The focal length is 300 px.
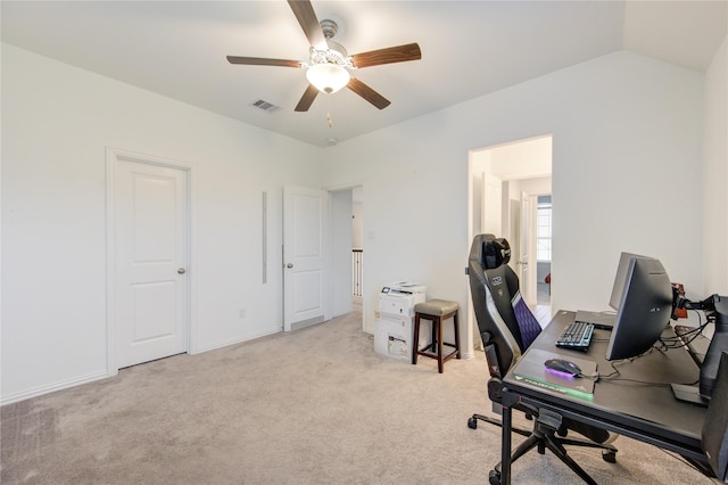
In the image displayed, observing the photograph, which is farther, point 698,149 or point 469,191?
point 469,191

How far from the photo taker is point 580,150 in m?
2.57

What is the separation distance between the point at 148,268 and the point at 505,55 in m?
3.88

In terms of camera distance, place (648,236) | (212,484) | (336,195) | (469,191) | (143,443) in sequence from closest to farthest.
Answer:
(212,484) → (143,443) → (648,236) → (469,191) → (336,195)

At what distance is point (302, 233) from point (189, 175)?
1584mm

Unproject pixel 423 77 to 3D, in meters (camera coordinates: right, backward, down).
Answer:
(0.54, -2.76, -1.49)

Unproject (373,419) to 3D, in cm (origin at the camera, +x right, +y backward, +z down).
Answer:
(7, -216, 126)

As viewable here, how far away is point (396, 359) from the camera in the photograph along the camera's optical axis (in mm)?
3229

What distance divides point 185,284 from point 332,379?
6.63ft

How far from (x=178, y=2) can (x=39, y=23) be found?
3.69 feet

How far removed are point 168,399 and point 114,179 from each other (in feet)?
6.78

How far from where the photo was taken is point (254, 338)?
390cm

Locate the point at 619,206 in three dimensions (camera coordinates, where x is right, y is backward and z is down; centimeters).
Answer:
(202, -240, -28)

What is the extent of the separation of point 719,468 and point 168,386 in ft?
10.7

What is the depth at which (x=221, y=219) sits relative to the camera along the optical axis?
367 centimetres

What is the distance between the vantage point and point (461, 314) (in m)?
3.27

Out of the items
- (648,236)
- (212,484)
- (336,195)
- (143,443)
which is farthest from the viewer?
(336,195)

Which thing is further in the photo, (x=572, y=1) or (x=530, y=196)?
(x=530, y=196)

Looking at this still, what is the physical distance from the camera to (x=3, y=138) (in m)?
2.36

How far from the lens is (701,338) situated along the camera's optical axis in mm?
1597

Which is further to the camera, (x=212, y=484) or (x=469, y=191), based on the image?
(x=469, y=191)

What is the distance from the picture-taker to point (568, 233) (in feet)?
8.65

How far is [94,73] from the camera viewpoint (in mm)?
2756
